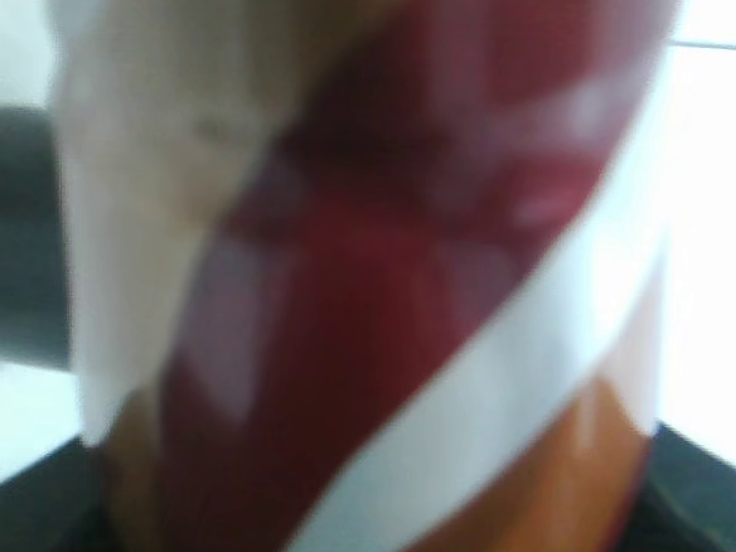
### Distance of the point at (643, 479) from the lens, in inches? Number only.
2.8

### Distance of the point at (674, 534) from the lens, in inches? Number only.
2.4

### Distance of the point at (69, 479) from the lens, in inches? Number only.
3.0

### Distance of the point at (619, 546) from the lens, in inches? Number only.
2.7

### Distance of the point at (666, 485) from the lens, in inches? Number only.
2.8

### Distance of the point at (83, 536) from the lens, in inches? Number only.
2.5

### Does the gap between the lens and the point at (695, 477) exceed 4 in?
No.

